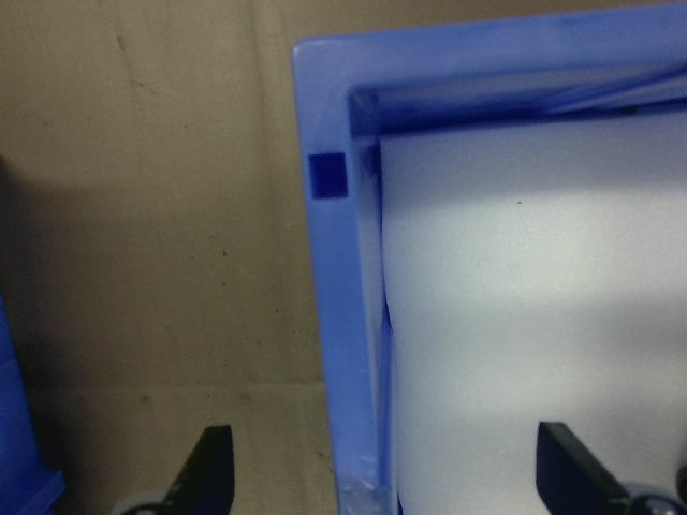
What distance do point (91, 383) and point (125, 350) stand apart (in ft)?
0.102

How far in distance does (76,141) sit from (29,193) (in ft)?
0.132

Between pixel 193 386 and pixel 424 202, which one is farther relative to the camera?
pixel 193 386

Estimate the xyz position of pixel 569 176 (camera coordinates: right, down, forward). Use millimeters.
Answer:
(103, -37, 230)

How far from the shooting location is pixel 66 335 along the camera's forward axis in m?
0.277

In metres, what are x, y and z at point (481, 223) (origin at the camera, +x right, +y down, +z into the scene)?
(0.064, -0.016, 0.238)

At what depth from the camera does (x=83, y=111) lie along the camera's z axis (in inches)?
9.71

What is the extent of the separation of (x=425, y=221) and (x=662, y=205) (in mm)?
109

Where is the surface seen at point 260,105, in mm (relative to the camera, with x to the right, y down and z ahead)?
(-42, -72, 238)

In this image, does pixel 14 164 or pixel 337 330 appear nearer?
pixel 337 330

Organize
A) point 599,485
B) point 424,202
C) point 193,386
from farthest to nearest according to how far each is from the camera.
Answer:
point 193,386, point 424,202, point 599,485

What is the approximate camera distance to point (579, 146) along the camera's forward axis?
22.7 centimetres

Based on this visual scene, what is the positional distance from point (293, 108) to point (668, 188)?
0.583 ft

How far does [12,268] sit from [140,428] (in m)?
0.113

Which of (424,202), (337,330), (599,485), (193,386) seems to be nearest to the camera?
(599,485)

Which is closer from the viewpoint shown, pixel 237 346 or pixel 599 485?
pixel 599 485

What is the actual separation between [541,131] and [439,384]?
134 mm

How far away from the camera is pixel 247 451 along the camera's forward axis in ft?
0.928

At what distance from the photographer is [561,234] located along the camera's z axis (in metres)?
0.236

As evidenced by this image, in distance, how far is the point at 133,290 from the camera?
0.266m

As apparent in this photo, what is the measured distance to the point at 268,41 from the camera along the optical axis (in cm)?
23.1

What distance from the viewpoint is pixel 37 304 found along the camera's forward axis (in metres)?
0.274

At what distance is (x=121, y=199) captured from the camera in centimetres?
25.5
